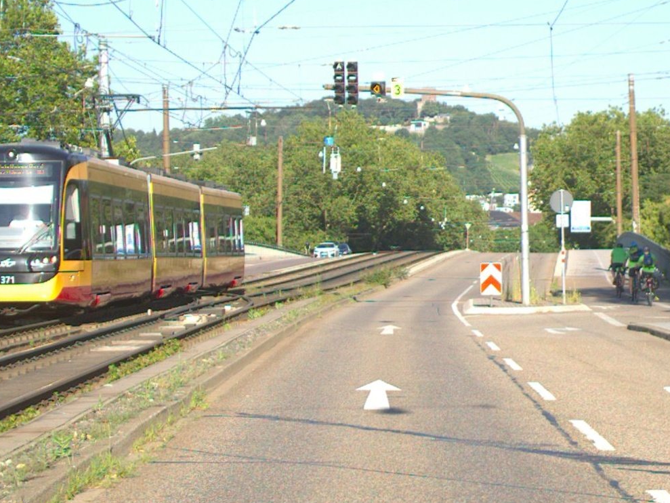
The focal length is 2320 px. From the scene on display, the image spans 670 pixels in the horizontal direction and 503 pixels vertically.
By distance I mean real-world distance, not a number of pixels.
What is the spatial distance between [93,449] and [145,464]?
0.37 meters

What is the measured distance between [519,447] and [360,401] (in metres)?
5.07

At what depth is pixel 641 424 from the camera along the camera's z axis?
20024mm

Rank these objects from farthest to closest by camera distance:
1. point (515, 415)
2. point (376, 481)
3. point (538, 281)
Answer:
point (538, 281), point (515, 415), point (376, 481)

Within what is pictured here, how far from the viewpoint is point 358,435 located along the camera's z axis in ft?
62.2

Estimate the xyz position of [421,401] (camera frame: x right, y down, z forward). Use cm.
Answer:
(85, 147, 2285)

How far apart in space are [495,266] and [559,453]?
38803mm

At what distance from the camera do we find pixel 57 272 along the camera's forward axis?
45219mm

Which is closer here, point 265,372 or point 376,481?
point 376,481

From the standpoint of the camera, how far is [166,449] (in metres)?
17.6

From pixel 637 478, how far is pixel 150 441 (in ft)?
13.4

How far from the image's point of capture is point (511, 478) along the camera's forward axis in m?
15.4

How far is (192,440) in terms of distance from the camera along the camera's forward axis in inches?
722

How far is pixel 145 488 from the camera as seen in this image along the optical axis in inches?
583

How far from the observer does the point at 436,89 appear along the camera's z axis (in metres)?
58.3

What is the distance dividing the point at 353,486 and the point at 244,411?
274 inches

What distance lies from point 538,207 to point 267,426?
127 ft

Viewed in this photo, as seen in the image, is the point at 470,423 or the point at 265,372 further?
the point at 265,372

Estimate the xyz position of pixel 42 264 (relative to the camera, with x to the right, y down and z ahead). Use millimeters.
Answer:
(-5701, 258, 45481)

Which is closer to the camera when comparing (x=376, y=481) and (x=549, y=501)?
(x=549, y=501)

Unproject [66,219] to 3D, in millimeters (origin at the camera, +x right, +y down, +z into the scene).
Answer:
(-5400, -634, 46928)

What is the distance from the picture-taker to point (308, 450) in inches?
696

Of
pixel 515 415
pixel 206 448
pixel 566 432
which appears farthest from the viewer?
pixel 515 415
